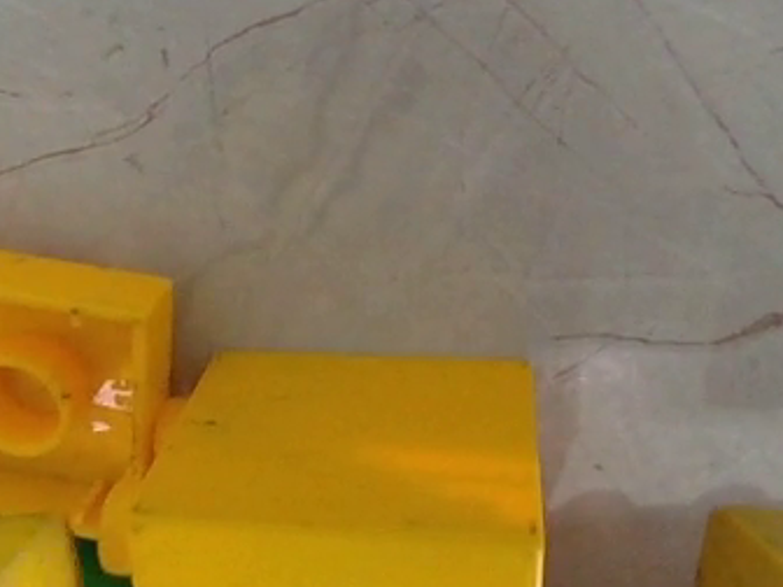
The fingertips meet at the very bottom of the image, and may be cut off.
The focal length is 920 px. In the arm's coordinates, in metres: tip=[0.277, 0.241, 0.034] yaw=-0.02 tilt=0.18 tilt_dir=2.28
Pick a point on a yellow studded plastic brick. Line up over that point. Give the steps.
Yellow studded plastic brick: at (336, 562)
Going straight down, the gripper lands at: (386, 560)
Offset right in the image ≈ -0.003 m
Offset up in the image ≈ 0.007 m
Image right, in the arm's axes = (cos(yaw), sin(yaw)) = (cos(-0.02), sin(-0.02)) = (1.000, -0.020)
Image up, in the arm's axes = (-sin(yaw), cos(yaw)) = (0.020, 1.000)
Move = offset right * image right + offset up * image up = -0.003 * (1.000, -0.020) + 0.007 * (0.020, 1.000) = (-0.003, 0.007) m
Goal = tip + move = (0.277, 0.241) + (-0.003, 0.007) = (0.274, 0.248) m
Distance to move = sqrt((-0.003)^2 + 0.007^2) = 0.008 m
Already lined up (within 0.02 m)? 0.008 < 0.02, so yes
